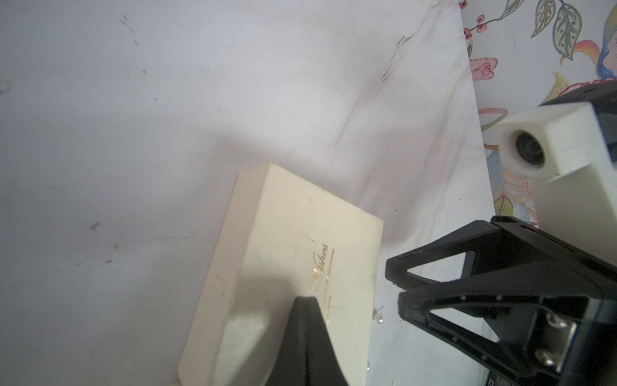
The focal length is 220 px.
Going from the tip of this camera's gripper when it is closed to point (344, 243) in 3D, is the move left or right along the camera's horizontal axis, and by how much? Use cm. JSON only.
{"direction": "right", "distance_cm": 2.0}

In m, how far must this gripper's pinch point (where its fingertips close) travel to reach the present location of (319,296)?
0.009

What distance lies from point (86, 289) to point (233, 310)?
0.057 meters

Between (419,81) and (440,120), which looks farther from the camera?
(440,120)

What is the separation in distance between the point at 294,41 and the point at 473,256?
0.613 ft

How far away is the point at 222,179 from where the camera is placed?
0.375 ft

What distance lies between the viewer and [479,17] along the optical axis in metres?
0.473

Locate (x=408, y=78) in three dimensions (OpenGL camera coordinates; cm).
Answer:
(12.4, 12.5, -26.2)

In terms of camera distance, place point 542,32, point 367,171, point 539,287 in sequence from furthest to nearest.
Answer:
point 542,32 > point 367,171 > point 539,287

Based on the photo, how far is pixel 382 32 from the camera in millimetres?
232

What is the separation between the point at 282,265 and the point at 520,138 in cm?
14.0

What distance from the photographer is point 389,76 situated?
0.233 m

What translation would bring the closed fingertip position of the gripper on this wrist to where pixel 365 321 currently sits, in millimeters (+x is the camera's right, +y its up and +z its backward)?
(33, -19, -24)

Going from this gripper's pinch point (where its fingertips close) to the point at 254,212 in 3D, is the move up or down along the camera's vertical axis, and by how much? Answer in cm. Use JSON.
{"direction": "up", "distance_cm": 4.2}

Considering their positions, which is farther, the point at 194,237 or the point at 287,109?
the point at 287,109

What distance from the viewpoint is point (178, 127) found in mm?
103

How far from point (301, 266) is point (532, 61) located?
626mm

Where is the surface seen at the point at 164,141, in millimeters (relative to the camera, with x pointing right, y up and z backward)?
(-66, 20, -99)

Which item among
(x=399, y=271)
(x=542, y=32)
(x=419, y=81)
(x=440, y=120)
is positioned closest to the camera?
(x=399, y=271)

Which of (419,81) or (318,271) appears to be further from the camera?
(419,81)

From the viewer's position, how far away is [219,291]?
0.088 meters

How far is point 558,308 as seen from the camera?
9.8 cm

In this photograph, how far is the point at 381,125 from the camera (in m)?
0.214

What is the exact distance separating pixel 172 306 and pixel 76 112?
0.083 metres

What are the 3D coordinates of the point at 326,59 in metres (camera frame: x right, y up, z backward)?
(0.017, 0.097, -0.173)

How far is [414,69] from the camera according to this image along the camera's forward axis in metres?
0.275

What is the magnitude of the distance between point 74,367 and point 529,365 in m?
0.196
